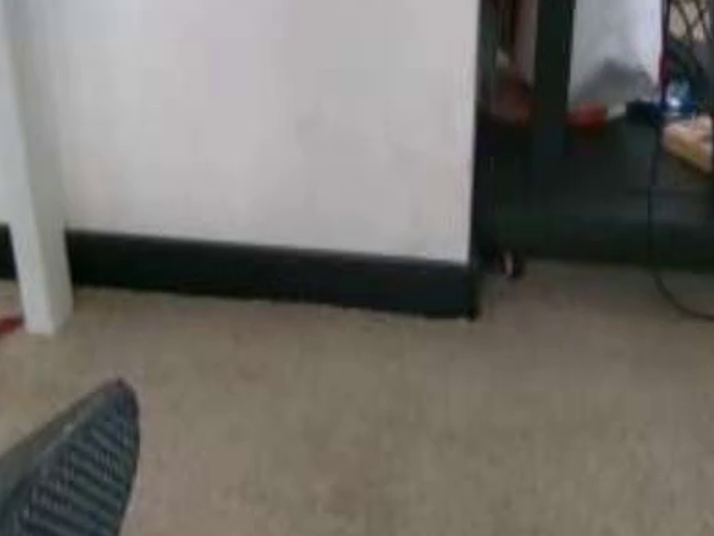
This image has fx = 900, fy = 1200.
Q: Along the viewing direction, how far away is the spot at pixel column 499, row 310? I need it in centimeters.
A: 96.3 cm
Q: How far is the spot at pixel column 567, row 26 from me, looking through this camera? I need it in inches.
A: 37.8 in
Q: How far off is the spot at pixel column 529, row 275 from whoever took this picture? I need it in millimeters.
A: 1022 mm
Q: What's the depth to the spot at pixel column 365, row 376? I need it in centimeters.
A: 86.8 cm
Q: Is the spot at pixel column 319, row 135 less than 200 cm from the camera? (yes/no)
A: Yes
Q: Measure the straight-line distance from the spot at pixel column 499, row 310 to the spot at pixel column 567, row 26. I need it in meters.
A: 0.241 m
